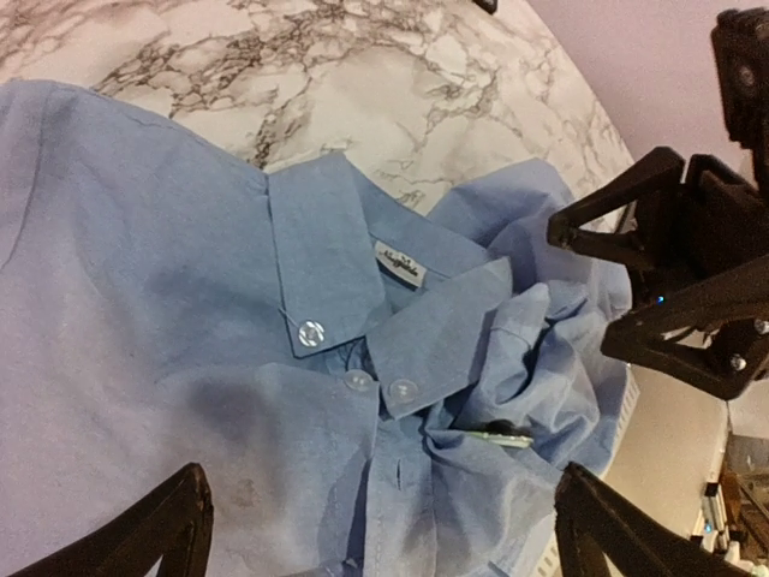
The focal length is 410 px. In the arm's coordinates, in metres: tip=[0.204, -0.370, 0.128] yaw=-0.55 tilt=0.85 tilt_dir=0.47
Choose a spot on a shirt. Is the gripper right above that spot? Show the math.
Shirt: pixel (204, 311)
Where the gripper would land: (299, 458)
Gap right in the image ≈ -0.034 m
Gap up in the image ≈ 0.058 m
Image right, in the arm's axes = (cos(yaw), sin(yaw)) = (cos(-0.55), sin(-0.55)) = (0.853, -0.523)
Image up, in the arm's axes = (-sin(yaw), cos(yaw)) = (0.523, 0.853)
Move = gap right × image right + gap up × image up = -0.034 × (0.853, -0.523) + 0.058 × (0.523, 0.853) = (0.001, 0.067) m
Goal = tip + move = (0.204, -0.370) + (0.001, 0.067) = (0.205, -0.303) m
Distance to move = √(0.001² + 0.067²) = 0.067 m
Lined up (within 0.02 m)? 0.067 ≥ 0.02, so no
